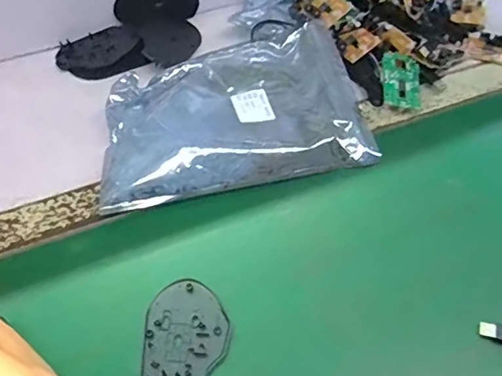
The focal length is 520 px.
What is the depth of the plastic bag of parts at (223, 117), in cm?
58.1
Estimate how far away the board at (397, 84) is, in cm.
62.4
